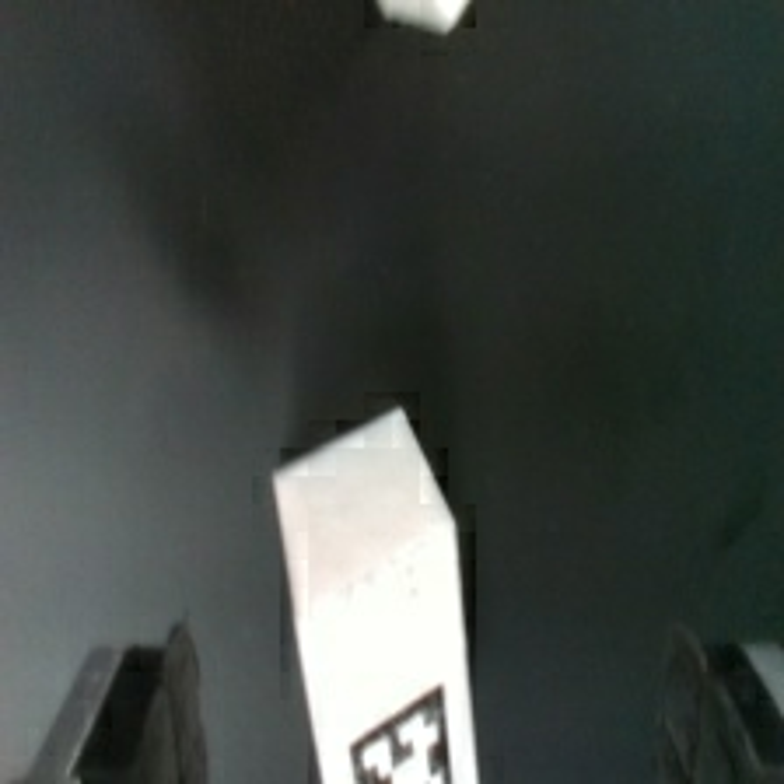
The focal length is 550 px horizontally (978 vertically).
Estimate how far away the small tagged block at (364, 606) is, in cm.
10.5
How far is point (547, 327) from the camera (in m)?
0.137
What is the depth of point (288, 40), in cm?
10.5
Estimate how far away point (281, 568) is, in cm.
12.8
